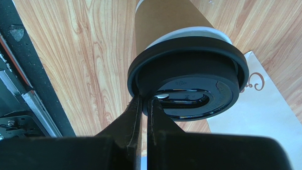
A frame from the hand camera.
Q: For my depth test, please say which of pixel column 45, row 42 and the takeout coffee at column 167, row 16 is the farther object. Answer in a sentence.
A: Seen from the camera, of pixel column 45, row 42 and the takeout coffee at column 167, row 16 the further one is pixel column 45, row 42.
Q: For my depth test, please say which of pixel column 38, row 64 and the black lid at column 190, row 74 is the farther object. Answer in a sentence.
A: Seen from the camera, of pixel column 38, row 64 and the black lid at column 190, row 74 the further one is pixel column 38, row 64.
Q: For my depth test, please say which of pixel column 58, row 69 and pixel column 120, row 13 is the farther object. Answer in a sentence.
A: Seen from the camera, of pixel column 58, row 69 and pixel column 120, row 13 the further one is pixel column 58, row 69.
